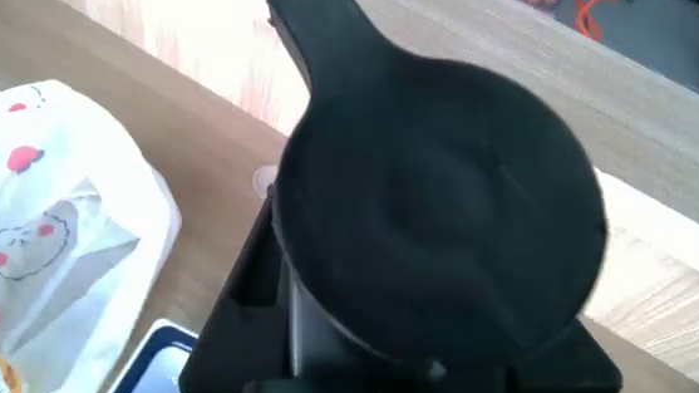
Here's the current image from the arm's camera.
the surface at 48,246 distance to camera (cm) ... 36.7
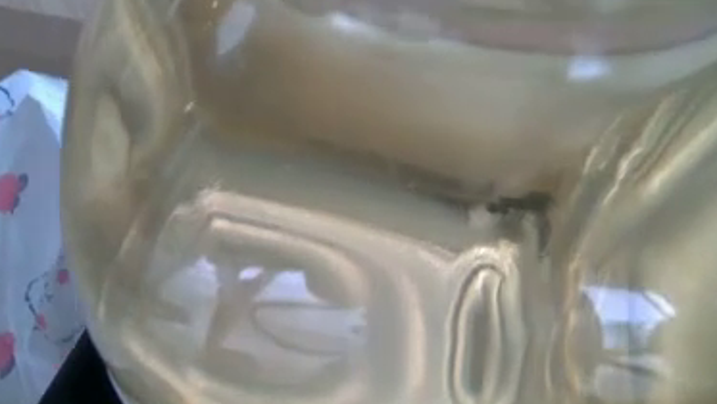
the surface at 14,395 distance to camera (cm) ... 36.0
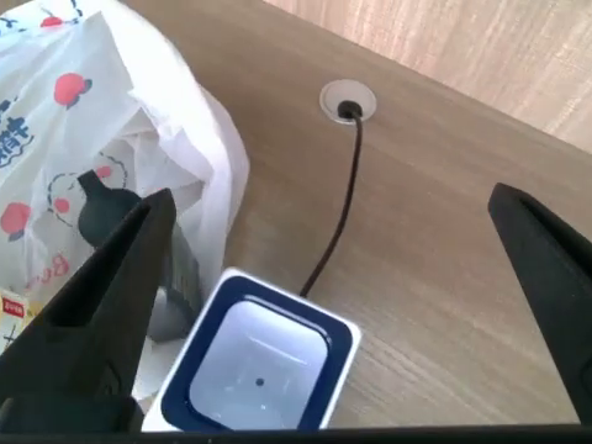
the surface at 336,179 distance to camera (cm) ... 36.8
